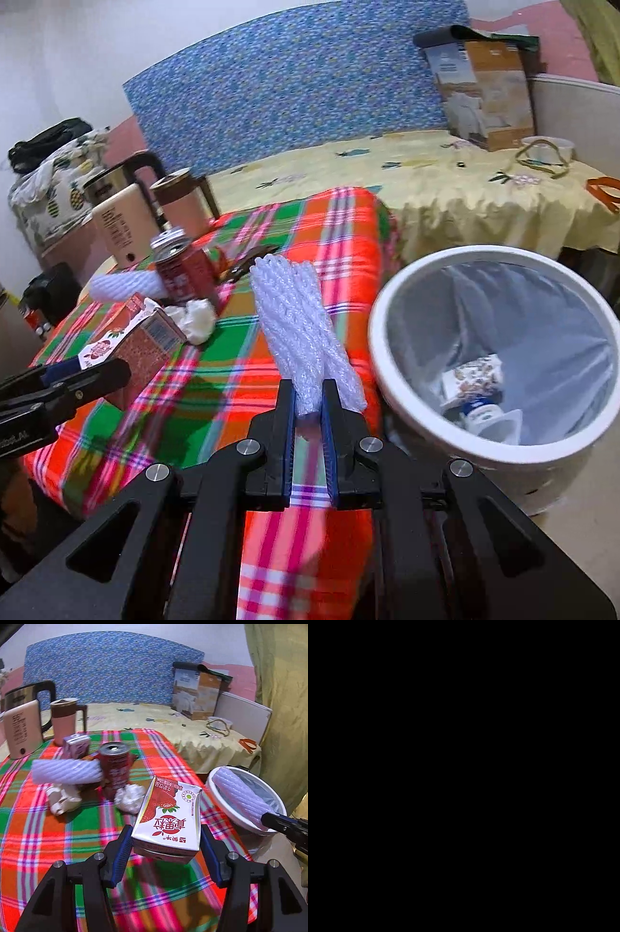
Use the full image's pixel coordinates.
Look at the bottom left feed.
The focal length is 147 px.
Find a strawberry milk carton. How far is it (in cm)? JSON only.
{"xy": [168, 820], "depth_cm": 11.1}
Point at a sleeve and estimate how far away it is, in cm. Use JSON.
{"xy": [237, 799], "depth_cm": 18.0}
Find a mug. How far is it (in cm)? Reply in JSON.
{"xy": [65, 721], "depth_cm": 30.3}
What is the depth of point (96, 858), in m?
0.07
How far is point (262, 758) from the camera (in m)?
1.01
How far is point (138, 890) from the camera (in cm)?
13.4
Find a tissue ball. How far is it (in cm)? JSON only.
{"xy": [129, 799], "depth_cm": 20.5}
